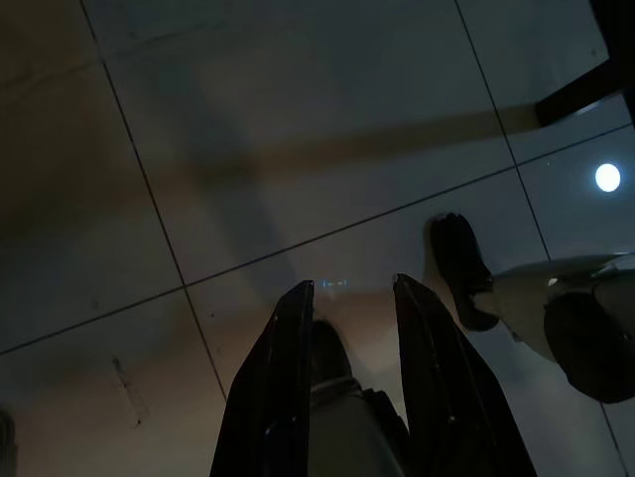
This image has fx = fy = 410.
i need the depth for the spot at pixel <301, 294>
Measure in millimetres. 103 mm
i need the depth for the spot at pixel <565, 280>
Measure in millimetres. 354 mm
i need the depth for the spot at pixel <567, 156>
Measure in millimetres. 666 mm
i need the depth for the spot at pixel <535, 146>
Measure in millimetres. 664 mm
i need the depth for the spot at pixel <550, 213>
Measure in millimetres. 661 mm
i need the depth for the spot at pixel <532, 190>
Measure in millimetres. 662 mm
